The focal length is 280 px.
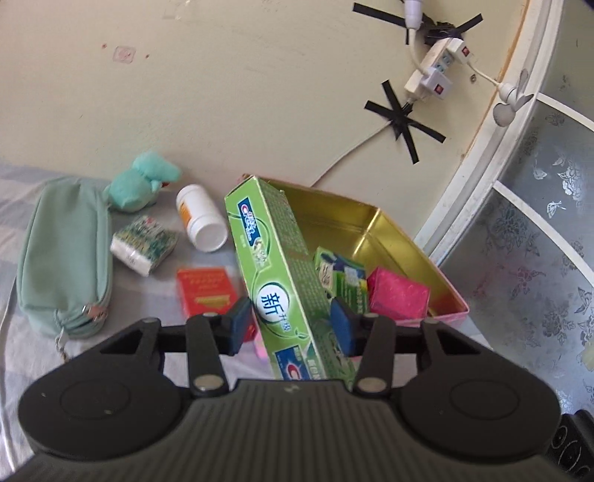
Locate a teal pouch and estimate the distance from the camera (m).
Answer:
(62, 255), 0.216 m

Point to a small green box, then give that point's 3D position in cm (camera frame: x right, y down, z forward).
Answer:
(342, 274), at (7.1, 4.9, 36.7)

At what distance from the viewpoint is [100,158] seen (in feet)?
1.24

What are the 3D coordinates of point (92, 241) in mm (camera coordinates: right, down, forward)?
(-219, 4, 251)

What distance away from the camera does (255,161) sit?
1.541 feet

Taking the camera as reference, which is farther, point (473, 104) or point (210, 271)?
point (473, 104)

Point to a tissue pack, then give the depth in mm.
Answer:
[143,244], 267 mm

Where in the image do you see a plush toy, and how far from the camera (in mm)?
(139, 187), 334 mm

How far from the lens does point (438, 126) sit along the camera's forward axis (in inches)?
20.34

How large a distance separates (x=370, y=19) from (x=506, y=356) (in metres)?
0.76

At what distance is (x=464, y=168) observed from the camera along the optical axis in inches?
23.10

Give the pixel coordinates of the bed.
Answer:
[33,349]

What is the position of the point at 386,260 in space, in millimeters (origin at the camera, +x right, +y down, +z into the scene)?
(191, 42, 522)

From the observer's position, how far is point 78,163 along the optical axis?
0.36 meters

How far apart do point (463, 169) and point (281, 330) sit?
67.8 centimetres

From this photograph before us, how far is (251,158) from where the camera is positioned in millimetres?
464

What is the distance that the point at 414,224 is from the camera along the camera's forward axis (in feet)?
2.25

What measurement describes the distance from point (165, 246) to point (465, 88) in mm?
666

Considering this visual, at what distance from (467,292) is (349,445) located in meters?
0.72

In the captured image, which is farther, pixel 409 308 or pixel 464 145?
pixel 464 145

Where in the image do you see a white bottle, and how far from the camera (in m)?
(200, 219), 0.329 m

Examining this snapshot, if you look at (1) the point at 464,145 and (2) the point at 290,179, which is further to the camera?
(1) the point at 464,145

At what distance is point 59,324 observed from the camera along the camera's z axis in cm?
15.8
